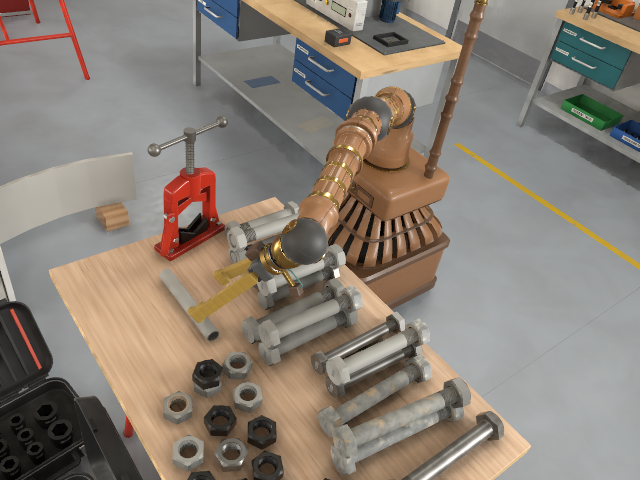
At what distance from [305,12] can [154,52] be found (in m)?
1.792

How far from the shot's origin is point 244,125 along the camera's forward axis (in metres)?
3.846

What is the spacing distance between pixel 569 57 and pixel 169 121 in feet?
8.727

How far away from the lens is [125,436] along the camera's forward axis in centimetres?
208.4

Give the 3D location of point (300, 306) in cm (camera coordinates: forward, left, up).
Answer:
(148.7, 4.9, -16.9)

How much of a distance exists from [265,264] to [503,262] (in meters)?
2.197

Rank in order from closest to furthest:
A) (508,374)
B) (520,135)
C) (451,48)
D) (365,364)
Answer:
1. (365,364)
2. (508,374)
3. (451,48)
4. (520,135)

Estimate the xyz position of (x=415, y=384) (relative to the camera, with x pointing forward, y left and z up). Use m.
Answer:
(1.406, -0.229, -0.346)

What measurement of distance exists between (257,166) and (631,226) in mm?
2287

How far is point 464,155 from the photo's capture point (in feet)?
12.901

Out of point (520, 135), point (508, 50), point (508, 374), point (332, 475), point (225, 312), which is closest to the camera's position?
point (332, 475)

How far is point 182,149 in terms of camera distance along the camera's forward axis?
353.4 cm

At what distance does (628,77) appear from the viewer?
12.308ft

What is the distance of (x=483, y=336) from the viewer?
2.695 metres

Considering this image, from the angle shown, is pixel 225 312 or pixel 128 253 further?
pixel 128 253

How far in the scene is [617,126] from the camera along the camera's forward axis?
3929mm

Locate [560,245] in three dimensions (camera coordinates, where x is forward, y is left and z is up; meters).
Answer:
(3.307, -1.356, -0.031)

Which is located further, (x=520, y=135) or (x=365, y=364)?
(x=520, y=135)

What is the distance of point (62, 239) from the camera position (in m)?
2.809

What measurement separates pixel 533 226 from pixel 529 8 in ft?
7.550

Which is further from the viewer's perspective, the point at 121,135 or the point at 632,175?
the point at 632,175

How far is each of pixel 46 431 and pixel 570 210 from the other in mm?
3053

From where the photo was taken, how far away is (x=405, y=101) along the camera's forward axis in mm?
2008
